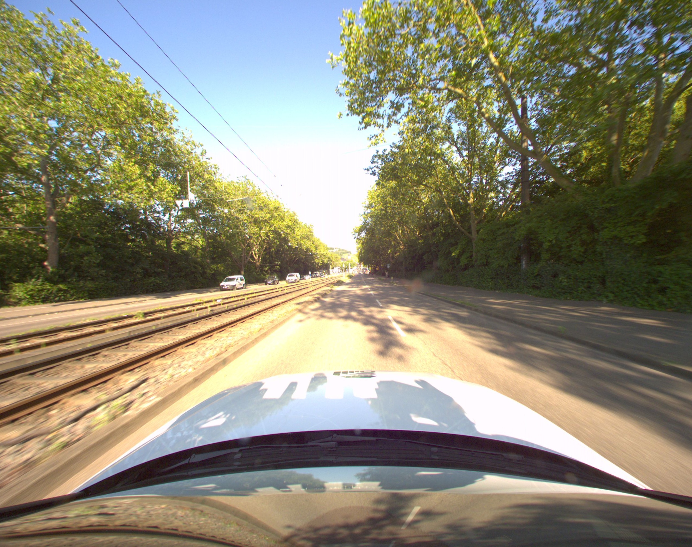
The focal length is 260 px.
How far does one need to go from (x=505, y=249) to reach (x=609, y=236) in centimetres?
697

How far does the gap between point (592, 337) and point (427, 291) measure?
46.4 feet

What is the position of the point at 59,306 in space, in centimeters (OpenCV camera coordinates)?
(-1827, 216, 1625)

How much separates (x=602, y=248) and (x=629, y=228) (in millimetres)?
1118

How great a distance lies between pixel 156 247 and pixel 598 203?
32.2m

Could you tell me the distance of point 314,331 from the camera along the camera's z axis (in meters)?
6.98

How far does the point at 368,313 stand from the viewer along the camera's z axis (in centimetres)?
1000

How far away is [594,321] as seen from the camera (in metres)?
6.84

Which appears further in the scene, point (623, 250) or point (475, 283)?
point (475, 283)

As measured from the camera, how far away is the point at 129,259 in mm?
23983

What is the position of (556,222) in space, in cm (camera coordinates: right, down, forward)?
(1088, -258, 1371)

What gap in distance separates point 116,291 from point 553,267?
3091 cm

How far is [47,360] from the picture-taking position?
4749mm

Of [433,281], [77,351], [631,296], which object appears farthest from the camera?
[433,281]

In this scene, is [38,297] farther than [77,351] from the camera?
Yes

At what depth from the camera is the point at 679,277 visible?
721 cm

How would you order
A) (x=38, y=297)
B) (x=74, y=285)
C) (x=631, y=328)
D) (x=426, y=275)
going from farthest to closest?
(x=426, y=275)
(x=74, y=285)
(x=38, y=297)
(x=631, y=328)

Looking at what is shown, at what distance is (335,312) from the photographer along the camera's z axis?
10.3 metres

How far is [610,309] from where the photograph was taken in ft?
27.1

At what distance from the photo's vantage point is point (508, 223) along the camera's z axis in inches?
680

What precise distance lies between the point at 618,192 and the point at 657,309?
365 cm

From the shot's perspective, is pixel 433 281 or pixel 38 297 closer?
pixel 38 297

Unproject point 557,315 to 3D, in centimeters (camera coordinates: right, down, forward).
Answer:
(623, 130, 780)
